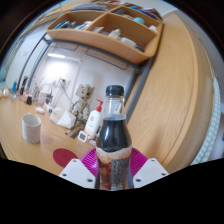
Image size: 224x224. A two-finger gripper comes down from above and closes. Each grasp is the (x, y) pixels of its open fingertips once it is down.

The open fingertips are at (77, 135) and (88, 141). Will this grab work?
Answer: Yes

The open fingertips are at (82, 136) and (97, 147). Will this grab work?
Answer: No

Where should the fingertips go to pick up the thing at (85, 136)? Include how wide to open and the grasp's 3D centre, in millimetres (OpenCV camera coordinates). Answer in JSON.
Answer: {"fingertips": [[76, 133], [90, 143]], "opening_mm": 89, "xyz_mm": [-139, 124, 379]}

